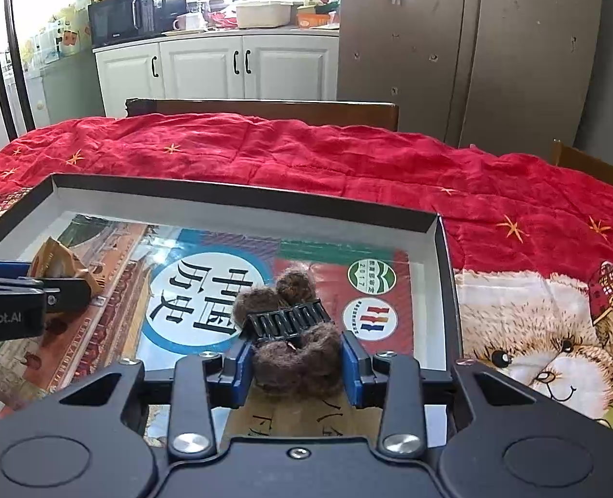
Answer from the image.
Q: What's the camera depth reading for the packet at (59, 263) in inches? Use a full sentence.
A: The packet at (59, 263) appears at a camera distance of 6.6 inches.
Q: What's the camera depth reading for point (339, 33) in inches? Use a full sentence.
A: Point (339, 33) appears at a camera distance of 39.9 inches.
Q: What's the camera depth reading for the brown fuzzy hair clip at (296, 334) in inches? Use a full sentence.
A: The brown fuzzy hair clip at (296, 334) appears at a camera distance of 5.3 inches.
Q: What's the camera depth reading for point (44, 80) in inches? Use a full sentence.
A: Point (44, 80) appears at a camera distance of 55.5 inches.
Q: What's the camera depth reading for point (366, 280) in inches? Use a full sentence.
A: Point (366, 280) appears at a camera distance of 8.3 inches.
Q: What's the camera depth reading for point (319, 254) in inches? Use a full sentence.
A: Point (319, 254) appears at a camera distance of 9.0 inches.
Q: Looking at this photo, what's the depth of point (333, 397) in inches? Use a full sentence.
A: The depth of point (333, 397) is 6.1 inches.
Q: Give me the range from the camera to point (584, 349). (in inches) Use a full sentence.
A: The estimated depth of point (584, 349) from the camera is 6.8 inches.
